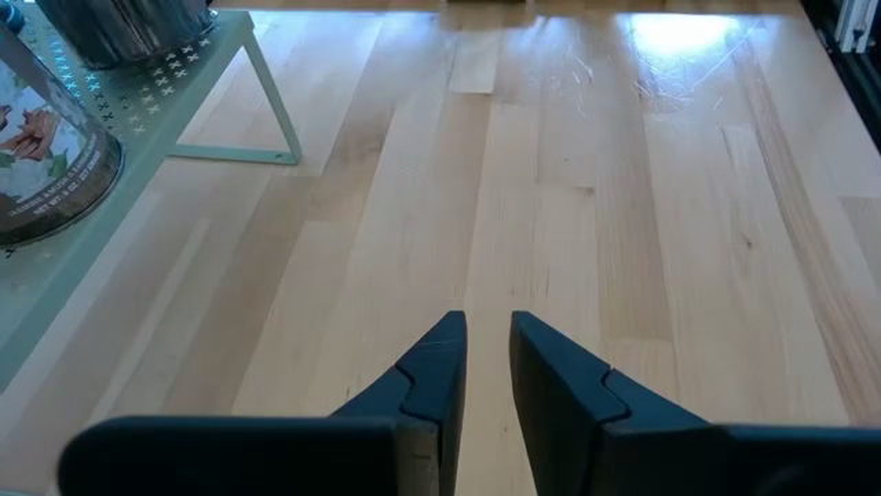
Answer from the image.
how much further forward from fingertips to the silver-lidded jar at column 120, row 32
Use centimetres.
17.1 cm

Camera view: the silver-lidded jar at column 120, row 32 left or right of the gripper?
left

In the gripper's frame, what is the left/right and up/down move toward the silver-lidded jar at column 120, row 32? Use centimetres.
18.8 cm left / 8.6 cm up

